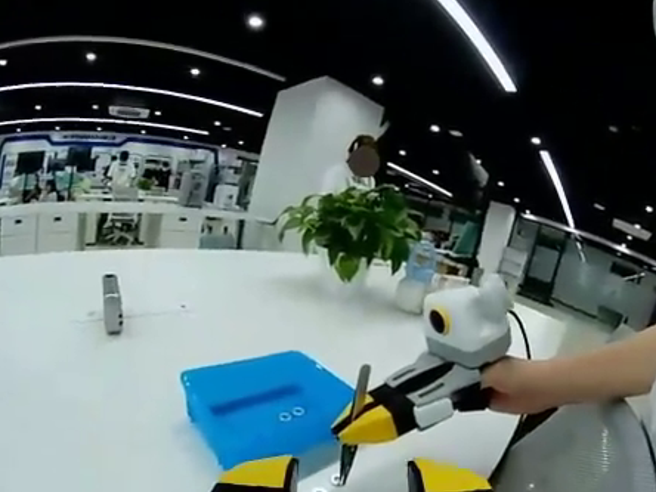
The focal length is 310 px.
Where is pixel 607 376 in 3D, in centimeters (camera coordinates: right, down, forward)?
(26.4, 10.8, 18.6)

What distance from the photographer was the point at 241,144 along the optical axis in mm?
5341

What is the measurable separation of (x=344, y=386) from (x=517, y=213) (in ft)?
19.256

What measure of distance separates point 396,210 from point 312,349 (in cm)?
47.0

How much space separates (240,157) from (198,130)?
955 millimetres

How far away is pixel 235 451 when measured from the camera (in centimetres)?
20.6

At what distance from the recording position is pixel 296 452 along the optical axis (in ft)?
0.852

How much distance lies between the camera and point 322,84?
2.929 m

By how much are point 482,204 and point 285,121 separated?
2.317m

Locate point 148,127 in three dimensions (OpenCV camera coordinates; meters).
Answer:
(-3.123, -2.202, 4.544)

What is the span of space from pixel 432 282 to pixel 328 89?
2.753 m

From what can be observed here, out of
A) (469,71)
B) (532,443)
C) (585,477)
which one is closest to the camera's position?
(585,477)

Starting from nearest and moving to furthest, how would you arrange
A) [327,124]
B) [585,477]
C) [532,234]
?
[585,477]
[327,124]
[532,234]

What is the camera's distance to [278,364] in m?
0.364

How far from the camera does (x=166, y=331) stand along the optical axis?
462mm

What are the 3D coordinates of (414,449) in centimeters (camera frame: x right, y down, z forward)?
(9.7, 23.2, 29.2)

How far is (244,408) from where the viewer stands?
1.034 feet

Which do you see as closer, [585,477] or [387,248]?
[585,477]

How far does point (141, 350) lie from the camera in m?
0.385

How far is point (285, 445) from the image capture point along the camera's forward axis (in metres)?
0.246

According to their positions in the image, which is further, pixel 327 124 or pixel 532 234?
pixel 532 234

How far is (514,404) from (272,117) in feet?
12.699

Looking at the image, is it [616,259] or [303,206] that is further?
[616,259]
